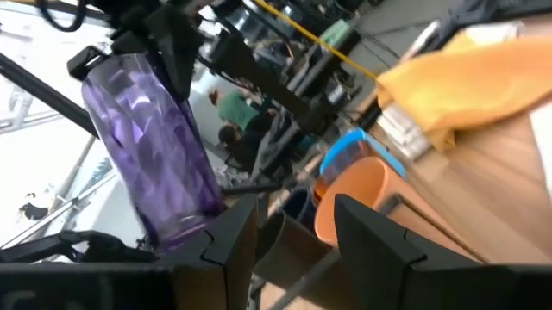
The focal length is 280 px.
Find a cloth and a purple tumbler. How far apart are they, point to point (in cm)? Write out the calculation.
Cloth: at (467, 85), depth ~ 41.7 cm
Purple tumbler: at (147, 129), depth ~ 24.9 cm
Difference in the image plane ~ 41.6 cm
Depth difference = 41.7 - 24.9 = 16.8 cm
Straight-line distance = sqrt(difference in the image plane**2 + depth difference**2) = sqrt(41.6**2 + 16.8**2) = 44.9 cm
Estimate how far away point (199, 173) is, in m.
0.261
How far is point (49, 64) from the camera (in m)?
2.749
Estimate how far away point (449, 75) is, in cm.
45.5
